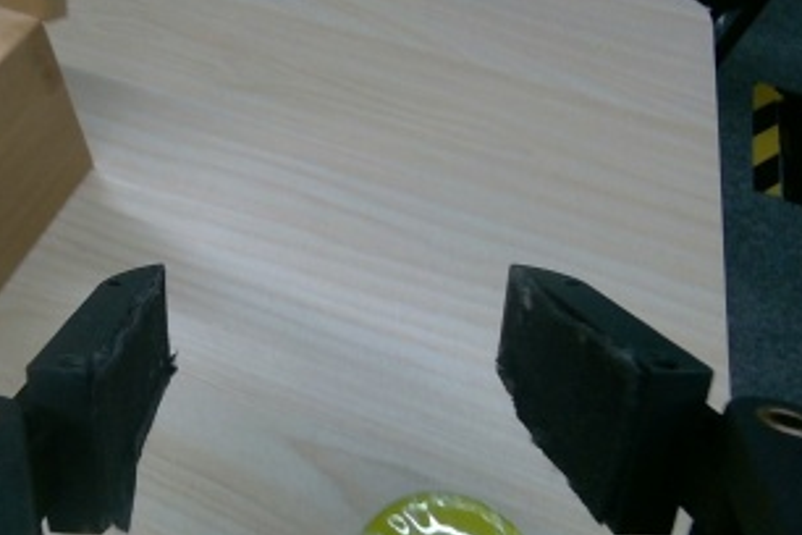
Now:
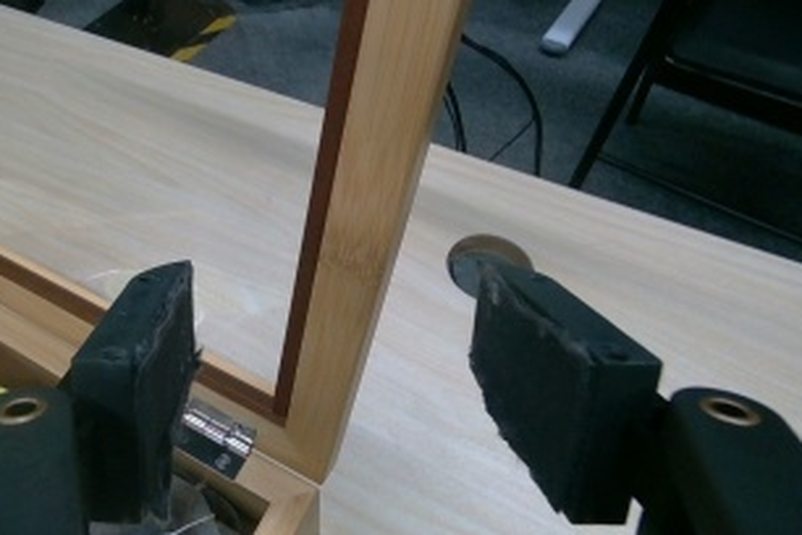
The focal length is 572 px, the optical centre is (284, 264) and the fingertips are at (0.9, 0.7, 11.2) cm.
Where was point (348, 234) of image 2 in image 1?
out of view
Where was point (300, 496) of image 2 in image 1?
[19, 23]
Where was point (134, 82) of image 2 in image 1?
out of view
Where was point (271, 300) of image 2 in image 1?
out of view
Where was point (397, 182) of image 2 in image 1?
out of view
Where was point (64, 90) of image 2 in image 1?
out of view
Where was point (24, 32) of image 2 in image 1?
out of view
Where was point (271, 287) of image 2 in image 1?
out of view
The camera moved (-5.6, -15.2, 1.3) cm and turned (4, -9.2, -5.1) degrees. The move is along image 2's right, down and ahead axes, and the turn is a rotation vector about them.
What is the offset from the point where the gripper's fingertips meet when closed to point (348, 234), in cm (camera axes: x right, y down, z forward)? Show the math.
In image 1: out of view, so can't triangulate
Depth: about 14.5 cm
Right of the camera = (x - centre x) * depth / focal length = (348 - 284) * 14.5 / 572 = 1.6 cm
Down from the camera = (y - centre y) * depth / focal length = (234 - 264) * 14.5 / 572 = -0.8 cm
From the fingertips = (right, down, depth) - fingertips = (1.6, -0.8, 14.5) - (0.9, 0.7, 11.2) = (0.7, -1.5, 3.3) cm
Would closing now pinch that exact spot? no
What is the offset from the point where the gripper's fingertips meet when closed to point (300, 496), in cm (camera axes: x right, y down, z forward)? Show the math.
In image 1: (19, 23)
Lens distortion: small
Corrected for the turn = (19, 23) rotated by (-4, 9.2, 5.1) degrees = (147, 64)
Parallax in y = 64 - 496 = -432 px
Pixels from centre = 64 - 264 = -200 px
Depth = (focal length * move down - pixels from centre * move ahead) / parallax = (572 * (-15.2) - (-200) * 1.3) / (-432) = (-8694.4 - (-260)) / (-432) = -8434.4 / (-432) = 19.5 cm
Right of the camera = (x - centre x) * depth / focal length = (300 - 284) * 19.5 / 572 = 0.5 cm
Down from the camera = (y - centre y) * depth / focal length = (496 - 264) * 19.5 / 572 = 7.9 cm
From the fingertips = (right, down, depth) - fingertips = (0.5, 7.9, 19.5) - (0.9, 0.7, 11.2) = (-0.4, 7.2, 8.3) cm
Would closing now pinch that exact spot? no
